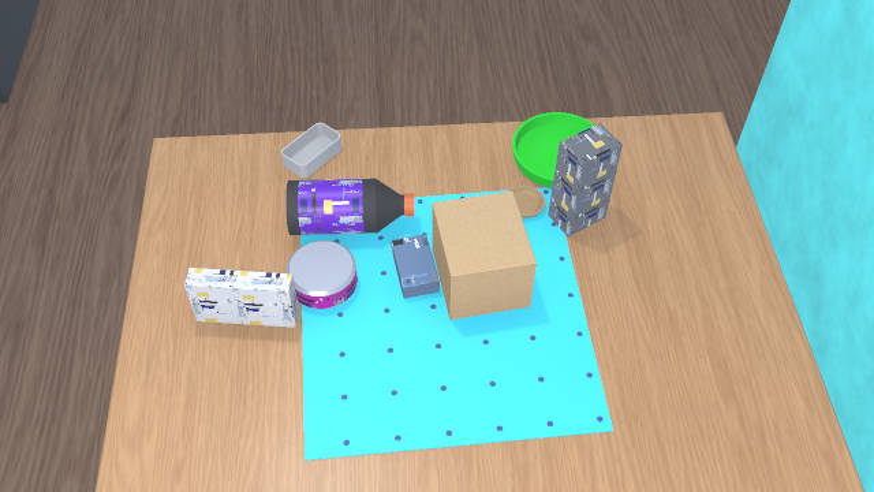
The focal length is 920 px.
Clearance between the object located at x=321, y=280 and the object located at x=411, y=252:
0.050 m
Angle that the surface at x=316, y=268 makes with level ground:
0 deg
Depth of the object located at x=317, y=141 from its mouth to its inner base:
0.022 m
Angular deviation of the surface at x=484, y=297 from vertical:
0 deg
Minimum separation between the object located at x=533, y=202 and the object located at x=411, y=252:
0.119 m
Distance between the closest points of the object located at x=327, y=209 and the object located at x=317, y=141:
0.050 m
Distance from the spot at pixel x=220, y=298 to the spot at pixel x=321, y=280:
0.120 m
